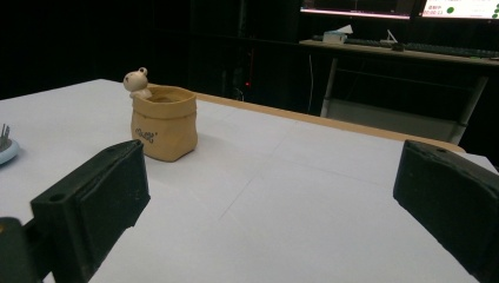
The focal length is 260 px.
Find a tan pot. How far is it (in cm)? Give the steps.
Location: (164, 124)
Edge pixels: (131, 122), (194, 122)
Size in the image = 194 − 131 = 63 px
Actual size ≈ 7.9 cm
Distance from the camera = focal length × actual size / size in the image = 260 × 7.9 / 63 = 32.6 cm
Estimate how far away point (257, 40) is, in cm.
116.4
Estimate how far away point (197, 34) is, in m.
1.292
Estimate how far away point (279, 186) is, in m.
0.290
